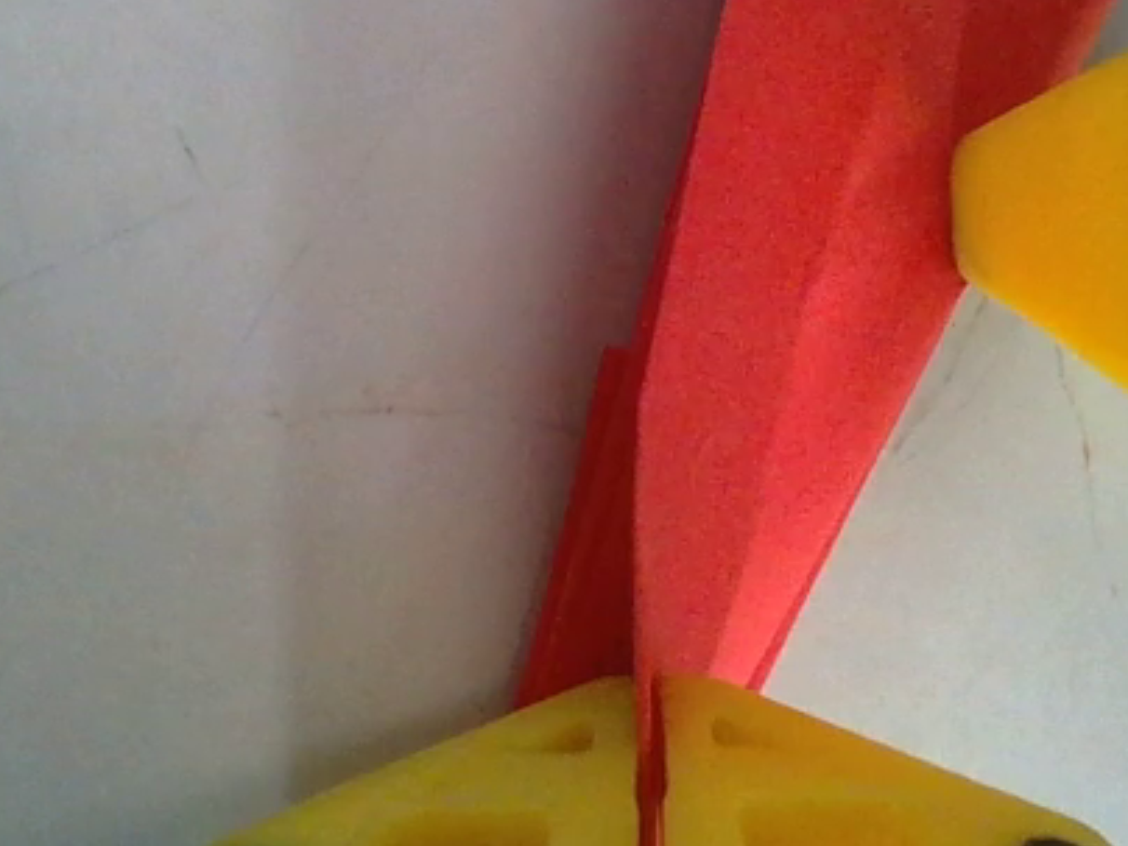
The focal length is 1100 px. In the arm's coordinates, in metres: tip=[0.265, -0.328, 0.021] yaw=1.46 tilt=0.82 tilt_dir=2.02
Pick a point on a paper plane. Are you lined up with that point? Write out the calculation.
Paper plane: at (869, 216)
Spot straight below the gripper: (613, 717)
Error right in the image ≈ 0.029 m
Error up in the image ≈ 0.045 m
Image right, in the arm's axes = (cos(yaw), sin(yaw)) = (cos(1.46), sin(1.46)) = (0.111, 0.994)
Image up, in the arm's axes = (-sin(yaw), cos(yaw)) = (-0.994, 0.111)
Move = error right × image right + error up × image up = 0.029 × (0.111, 0.994) + 0.045 × (-0.994, 0.111) = (-0.042, 0.034) m
Goal = tip + move = (0.265, -0.328) + (-0.042, 0.034) = (0.223, -0.294) m
Length of the move = √((-0.042)² + 0.034²) = 0.054 m
Lined up (within 0.02 m)? 0.054 ≥ 0.02, so no
